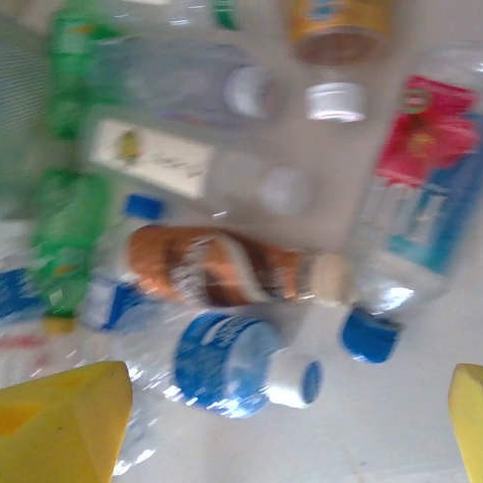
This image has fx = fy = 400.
Query: In which lateral direction, left or right, does the blue-labelled bottle located at <236, 364> sit relative to the gripper?
Result: left
Query: Approach-axis distance from fingertips to the blue-labelled bottle located at <236, 364>, please. [cm] Number only.
Result: 11.0
